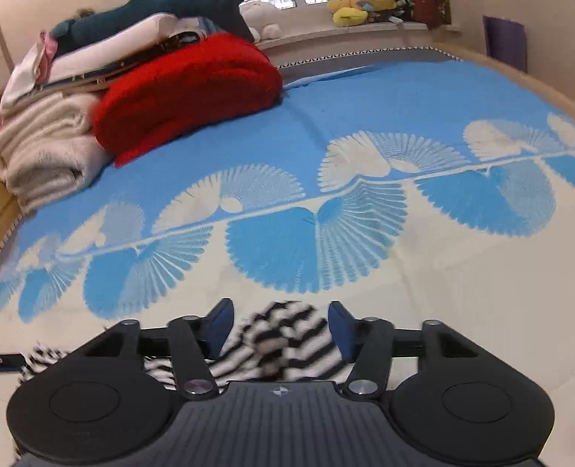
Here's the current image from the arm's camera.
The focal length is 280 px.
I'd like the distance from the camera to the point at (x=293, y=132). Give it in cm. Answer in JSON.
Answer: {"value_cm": 59.0}
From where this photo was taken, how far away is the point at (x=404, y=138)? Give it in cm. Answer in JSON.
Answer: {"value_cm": 47.4}
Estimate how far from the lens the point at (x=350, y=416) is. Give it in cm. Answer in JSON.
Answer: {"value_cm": 4.7}
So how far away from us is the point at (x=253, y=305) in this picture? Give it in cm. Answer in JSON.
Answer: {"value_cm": 29.5}
